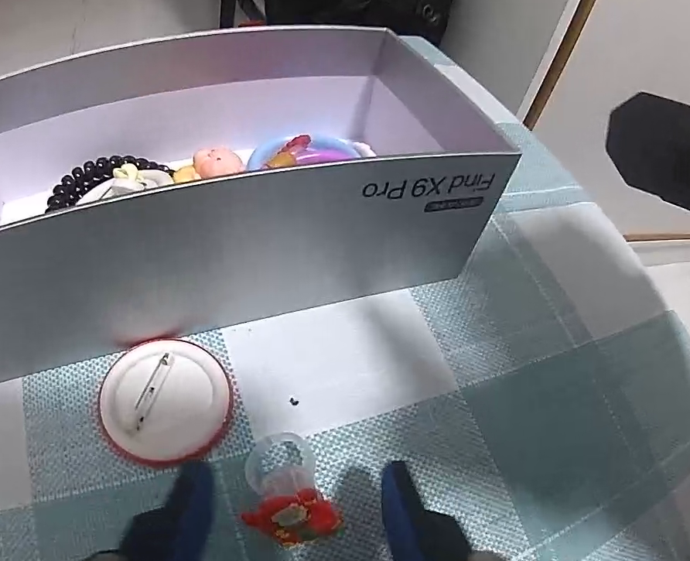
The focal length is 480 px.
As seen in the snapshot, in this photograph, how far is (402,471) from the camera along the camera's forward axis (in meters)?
0.105

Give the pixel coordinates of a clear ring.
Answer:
(291, 501)

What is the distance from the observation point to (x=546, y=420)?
0.501 ft

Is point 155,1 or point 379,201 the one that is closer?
point 379,201

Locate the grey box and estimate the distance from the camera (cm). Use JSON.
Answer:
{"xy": [210, 248], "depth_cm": 12.2}

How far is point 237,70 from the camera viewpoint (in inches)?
7.09

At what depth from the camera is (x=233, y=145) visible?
8.12 inches

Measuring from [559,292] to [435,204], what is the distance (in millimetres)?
87

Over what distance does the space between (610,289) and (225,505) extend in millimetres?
192

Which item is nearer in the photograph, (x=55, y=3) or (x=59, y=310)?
(x=59, y=310)

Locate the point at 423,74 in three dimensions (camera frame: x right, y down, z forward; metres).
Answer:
(0.032, -0.082, 0.176)

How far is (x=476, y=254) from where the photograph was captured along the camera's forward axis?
0.647 feet

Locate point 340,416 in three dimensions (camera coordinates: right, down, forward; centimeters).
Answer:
(-0.1, 4.1, 14.0)

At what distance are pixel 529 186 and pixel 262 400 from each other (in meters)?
0.181

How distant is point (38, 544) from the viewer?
3.77 inches

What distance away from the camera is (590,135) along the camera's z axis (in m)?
0.502

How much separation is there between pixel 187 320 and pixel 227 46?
11.1 centimetres

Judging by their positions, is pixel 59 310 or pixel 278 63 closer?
pixel 59 310

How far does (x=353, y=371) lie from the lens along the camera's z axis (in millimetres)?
152
